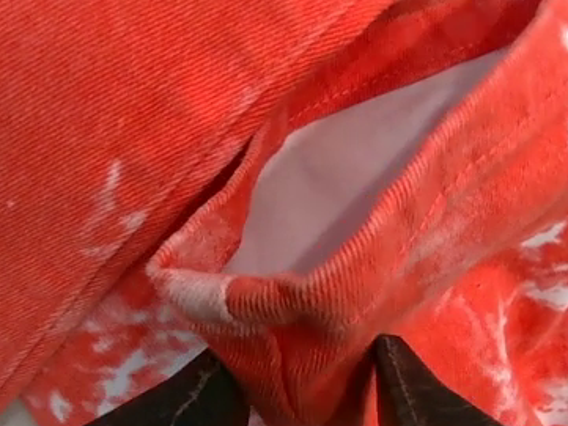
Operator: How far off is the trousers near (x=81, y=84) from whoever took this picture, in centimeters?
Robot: 12.3
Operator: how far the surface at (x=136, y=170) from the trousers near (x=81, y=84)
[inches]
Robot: 0.7
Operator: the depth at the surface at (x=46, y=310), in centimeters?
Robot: 13.8
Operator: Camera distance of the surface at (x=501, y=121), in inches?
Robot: 4.6
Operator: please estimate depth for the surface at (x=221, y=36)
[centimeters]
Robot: 11.9
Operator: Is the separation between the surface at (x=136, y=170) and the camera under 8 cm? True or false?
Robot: False
